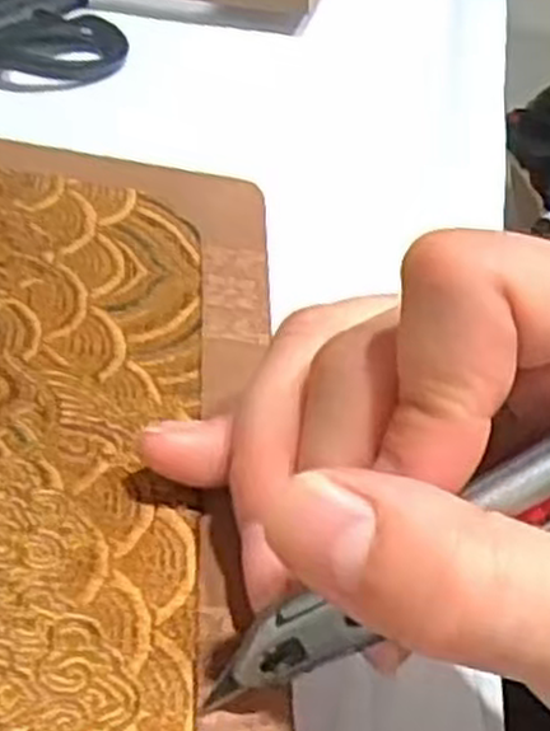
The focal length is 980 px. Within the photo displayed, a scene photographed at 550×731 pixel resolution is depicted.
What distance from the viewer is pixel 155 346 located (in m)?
0.201

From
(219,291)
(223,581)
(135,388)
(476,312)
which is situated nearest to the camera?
(476,312)

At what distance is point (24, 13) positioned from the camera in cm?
43.5

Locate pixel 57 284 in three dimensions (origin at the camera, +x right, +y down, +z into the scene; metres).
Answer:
(-0.043, -0.017, 0.207)

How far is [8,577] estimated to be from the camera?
0.162 meters

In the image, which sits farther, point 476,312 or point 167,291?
point 167,291

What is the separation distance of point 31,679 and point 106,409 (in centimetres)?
5.2

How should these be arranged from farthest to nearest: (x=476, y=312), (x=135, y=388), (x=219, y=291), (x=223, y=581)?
(x=219, y=291) → (x=135, y=388) → (x=223, y=581) → (x=476, y=312)

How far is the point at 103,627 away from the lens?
15.9cm

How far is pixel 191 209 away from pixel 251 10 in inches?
9.00

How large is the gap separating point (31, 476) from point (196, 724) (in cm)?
5.1

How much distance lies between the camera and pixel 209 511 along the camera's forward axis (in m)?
0.178

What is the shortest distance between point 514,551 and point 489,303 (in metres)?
0.035

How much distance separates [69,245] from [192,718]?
0.348ft

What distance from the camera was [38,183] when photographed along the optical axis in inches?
8.90

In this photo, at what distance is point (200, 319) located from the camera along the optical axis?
20.8cm

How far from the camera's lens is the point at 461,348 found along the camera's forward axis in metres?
0.140

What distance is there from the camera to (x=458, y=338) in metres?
0.139

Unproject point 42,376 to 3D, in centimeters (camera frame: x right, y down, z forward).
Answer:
(-4.2, 0.2, 19.0)

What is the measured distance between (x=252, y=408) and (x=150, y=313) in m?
0.046

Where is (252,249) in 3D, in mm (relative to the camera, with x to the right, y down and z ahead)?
(-5, -27, 230)
